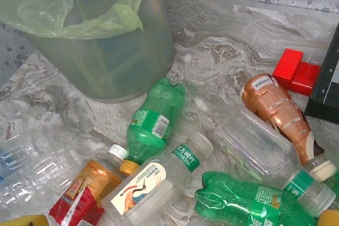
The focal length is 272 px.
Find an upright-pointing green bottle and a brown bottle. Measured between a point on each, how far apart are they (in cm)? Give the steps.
Upright-pointing green bottle: pixel (157, 120), depth ~ 39.3 cm
Brown bottle: pixel (278, 113), depth ~ 36.0 cm
Offset across the image ~ 16.4 cm
Depth offset = 39.3 - 36.0 = 3.3 cm
Total distance = sqrt(offset across the image**2 + depth offset**2) = sqrt(16.4**2 + 3.3**2) = 16.7 cm
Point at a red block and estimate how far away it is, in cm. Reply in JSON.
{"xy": [296, 70], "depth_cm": 42.7}
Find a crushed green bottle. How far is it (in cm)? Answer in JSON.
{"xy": [256, 209], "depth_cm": 30.1}
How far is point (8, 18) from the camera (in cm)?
31.0
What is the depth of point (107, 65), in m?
0.405
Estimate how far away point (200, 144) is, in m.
0.376
